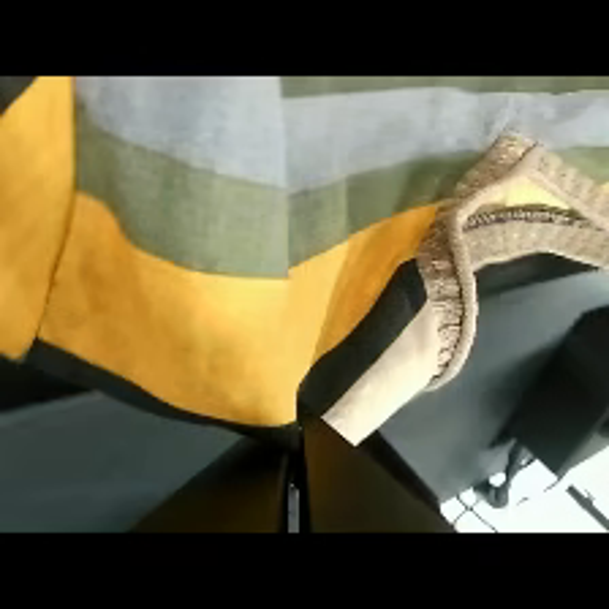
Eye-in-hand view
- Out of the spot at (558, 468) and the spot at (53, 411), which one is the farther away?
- the spot at (558, 468)
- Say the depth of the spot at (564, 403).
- Approximately 0.459 m.
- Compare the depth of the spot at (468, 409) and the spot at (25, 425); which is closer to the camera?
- The spot at (25, 425) is nearer.
